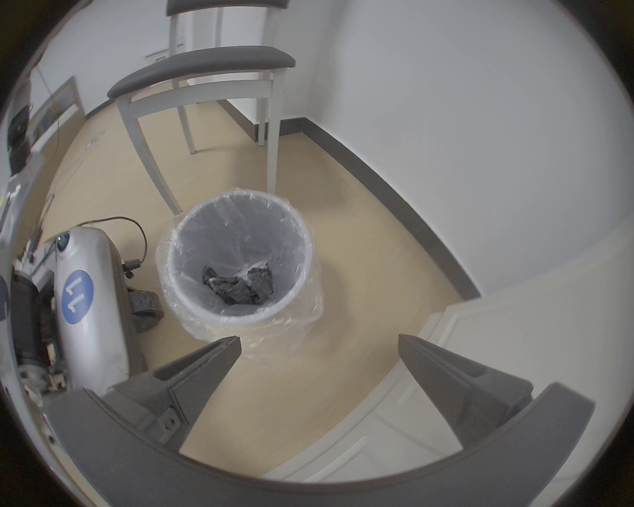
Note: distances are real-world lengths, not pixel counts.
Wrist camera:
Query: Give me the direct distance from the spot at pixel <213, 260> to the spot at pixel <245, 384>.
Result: 12.3 inches
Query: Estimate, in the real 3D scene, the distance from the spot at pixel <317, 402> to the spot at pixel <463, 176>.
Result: 30.6 inches
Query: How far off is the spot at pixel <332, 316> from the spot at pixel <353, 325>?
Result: 2.8 inches
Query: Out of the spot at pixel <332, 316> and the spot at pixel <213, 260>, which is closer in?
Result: the spot at pixel <213, 260>
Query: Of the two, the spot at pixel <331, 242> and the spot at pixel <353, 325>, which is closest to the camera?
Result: the spot at pixel <353, 325>
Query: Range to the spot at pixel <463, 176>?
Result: 15.9 inches
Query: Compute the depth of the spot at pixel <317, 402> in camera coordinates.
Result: 14.1 inches
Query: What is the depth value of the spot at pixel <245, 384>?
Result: 13.5 inches
